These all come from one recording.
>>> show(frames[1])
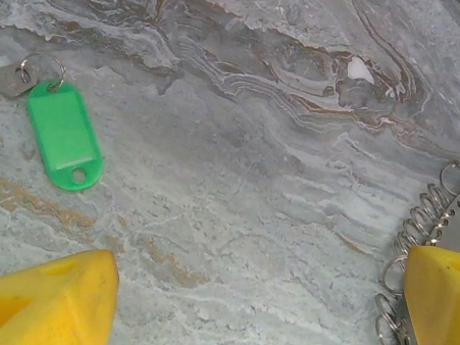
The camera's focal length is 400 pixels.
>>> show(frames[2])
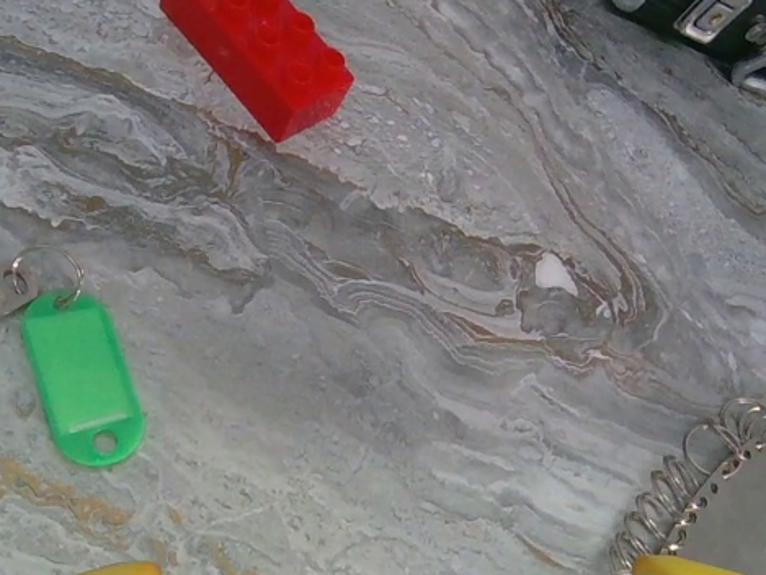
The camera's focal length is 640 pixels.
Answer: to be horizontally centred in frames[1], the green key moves right.
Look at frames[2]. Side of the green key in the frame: left.
